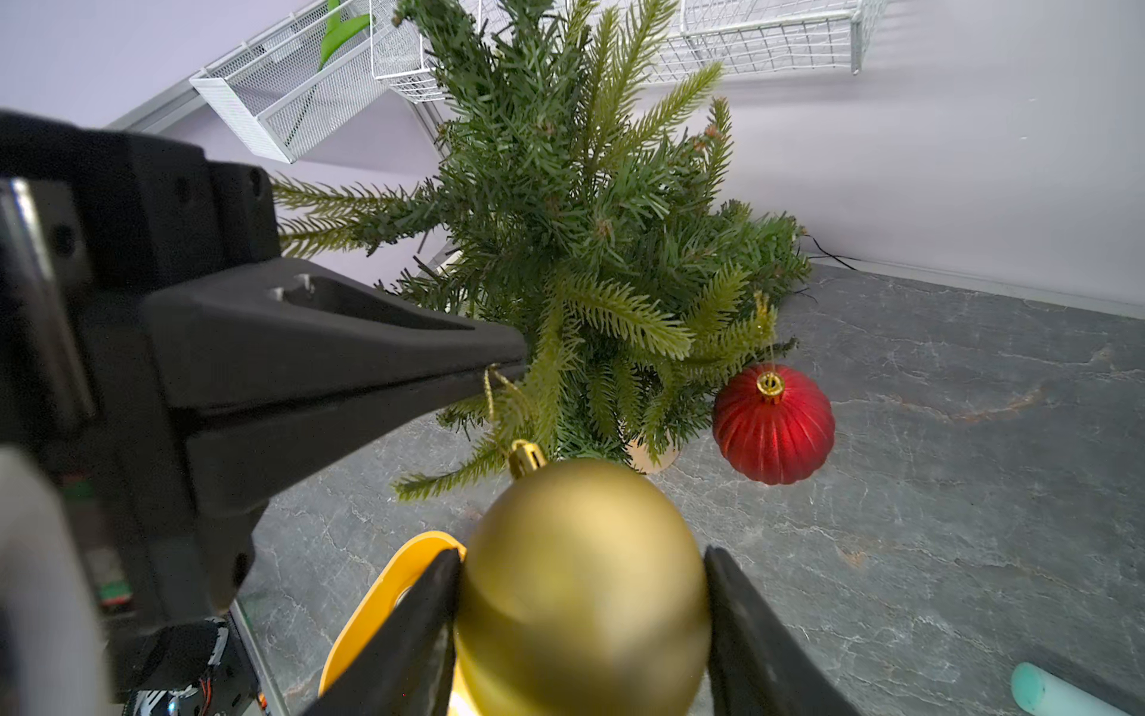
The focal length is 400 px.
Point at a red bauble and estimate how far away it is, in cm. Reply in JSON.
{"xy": [773, 421], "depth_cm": 18.3}
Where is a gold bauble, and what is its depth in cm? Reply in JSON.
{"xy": [582, 613], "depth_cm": 7.0}
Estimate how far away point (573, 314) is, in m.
0.19
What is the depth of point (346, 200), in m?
0.18
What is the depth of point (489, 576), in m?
0.08
